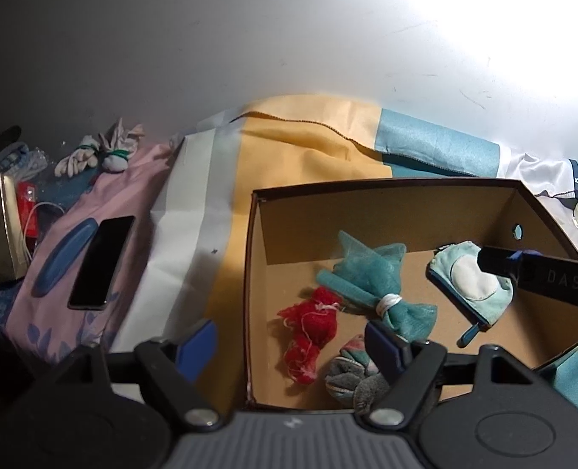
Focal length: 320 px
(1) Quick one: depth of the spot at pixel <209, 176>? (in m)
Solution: about 0.430 meters
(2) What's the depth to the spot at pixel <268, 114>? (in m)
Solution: about 0.462 meters
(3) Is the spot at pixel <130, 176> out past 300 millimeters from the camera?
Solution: yes
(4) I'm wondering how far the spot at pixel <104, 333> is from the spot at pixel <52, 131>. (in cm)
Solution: about 64.0 centimeters
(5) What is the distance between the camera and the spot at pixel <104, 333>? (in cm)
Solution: about 32.3 centimeters
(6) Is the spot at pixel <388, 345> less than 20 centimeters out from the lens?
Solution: yes
